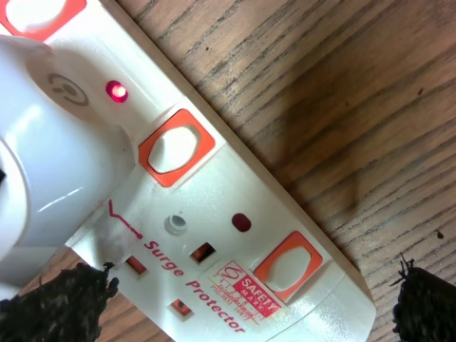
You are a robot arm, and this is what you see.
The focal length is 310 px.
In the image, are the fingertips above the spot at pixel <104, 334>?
Yes
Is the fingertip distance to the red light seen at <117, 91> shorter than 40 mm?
No
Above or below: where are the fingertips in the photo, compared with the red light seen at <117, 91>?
Below
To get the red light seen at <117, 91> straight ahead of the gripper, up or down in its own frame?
Up
